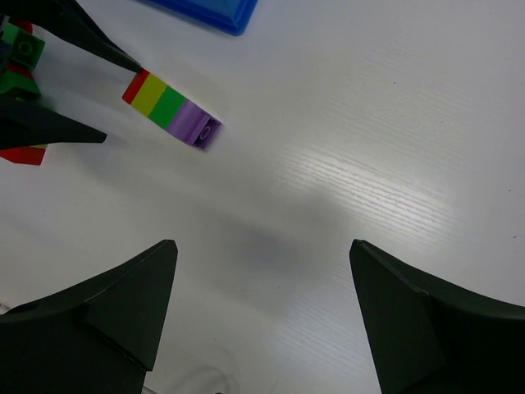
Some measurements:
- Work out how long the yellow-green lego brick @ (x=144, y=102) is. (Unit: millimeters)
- I'd guess 31 millimeters.
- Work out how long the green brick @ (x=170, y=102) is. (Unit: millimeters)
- I'd guess 30 millimeters.
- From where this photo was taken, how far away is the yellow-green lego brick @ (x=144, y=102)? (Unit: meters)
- That's 0.264 meters.
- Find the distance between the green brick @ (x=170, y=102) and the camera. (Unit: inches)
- The depth is 10.3 inches.
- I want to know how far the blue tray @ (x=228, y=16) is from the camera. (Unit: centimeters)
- The camera is 28.7 centimeters from the blue tray @ (x=228, y=16).
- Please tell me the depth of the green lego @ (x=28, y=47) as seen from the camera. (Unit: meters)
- Close to 0.337 meters.
